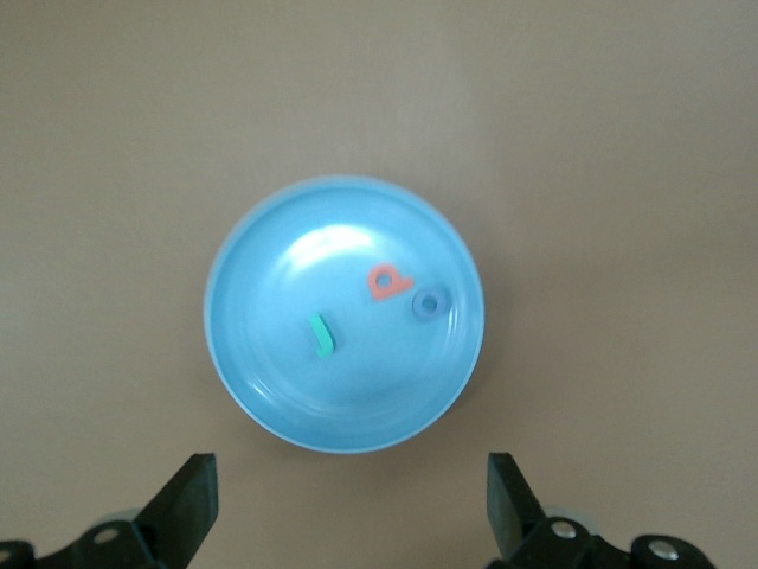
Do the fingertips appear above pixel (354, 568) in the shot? Yes.
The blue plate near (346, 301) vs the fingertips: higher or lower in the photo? Higher.
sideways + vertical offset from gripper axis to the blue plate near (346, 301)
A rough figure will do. Left by 2 cm; up by 4 cm.
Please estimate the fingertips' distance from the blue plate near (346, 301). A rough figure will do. 19 cm.
